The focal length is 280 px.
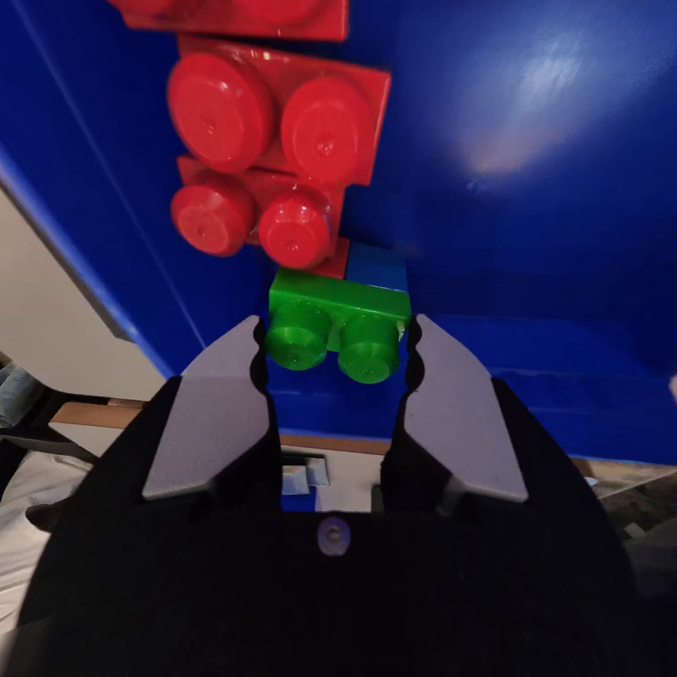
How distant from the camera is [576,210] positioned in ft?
0.520

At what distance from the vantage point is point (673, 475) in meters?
2.090

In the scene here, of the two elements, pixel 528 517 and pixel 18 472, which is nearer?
pixel 528 517

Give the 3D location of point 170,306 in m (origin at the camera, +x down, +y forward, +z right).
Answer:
(-0.014, 0.125, -0.074)

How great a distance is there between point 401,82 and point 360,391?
0.158m

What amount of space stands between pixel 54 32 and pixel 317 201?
7.7 centimetres

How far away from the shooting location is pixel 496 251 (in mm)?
181

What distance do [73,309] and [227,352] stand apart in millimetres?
258

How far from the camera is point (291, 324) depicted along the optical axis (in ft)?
0.370

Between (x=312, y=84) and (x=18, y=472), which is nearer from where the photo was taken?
(x=312, y=84)

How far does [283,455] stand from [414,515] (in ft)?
1.268

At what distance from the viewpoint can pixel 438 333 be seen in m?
0.111

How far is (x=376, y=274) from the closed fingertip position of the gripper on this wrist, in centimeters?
3.2

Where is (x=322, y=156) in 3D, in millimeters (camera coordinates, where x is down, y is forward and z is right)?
(-53, 82, -5)

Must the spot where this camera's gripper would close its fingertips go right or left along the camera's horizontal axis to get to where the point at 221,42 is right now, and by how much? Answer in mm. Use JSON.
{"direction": "left", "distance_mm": 32}

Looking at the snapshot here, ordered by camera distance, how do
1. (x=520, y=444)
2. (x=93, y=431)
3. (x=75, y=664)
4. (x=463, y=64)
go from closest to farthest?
(x=75, y=664)
(x=520, y=444)
(x=463, y=64)
(x=93, y=431)

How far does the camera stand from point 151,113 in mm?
100

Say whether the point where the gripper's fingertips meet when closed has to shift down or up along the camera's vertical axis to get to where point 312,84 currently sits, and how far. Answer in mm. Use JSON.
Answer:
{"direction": "up", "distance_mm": 57}

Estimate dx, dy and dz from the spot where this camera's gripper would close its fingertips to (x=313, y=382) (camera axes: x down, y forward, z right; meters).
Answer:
(0.038, 0.043, -0.015)

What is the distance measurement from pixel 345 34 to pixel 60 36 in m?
0.074

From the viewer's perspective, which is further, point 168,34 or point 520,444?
point 168,34

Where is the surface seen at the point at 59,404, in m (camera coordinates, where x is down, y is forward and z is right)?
(0.164, 0.706, -0.693)

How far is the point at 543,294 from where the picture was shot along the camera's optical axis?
7.85 inches

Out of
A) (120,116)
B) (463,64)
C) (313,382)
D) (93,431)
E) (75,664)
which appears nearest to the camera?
(75,664)

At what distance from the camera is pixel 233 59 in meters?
0.077

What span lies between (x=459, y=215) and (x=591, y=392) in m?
0.136

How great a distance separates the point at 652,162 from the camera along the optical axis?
14.0 cm
